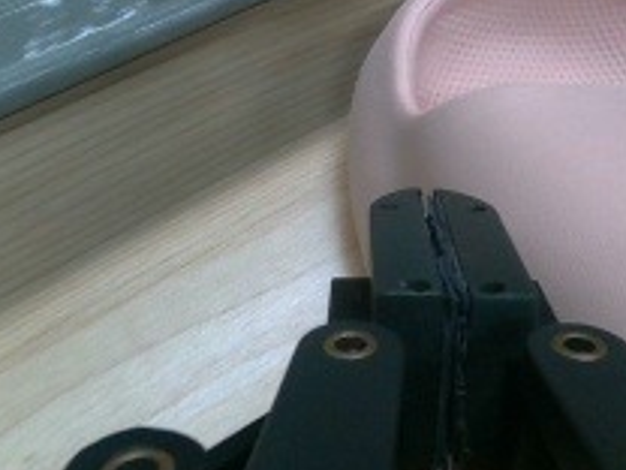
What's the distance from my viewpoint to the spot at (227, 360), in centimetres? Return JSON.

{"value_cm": 14.3}

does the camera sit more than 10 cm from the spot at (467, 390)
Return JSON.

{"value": false}

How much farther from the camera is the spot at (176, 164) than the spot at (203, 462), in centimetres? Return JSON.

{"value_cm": 9.9}

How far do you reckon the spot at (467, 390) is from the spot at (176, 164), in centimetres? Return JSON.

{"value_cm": 10.3}

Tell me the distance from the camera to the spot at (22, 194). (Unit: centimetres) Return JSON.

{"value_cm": 15.7}

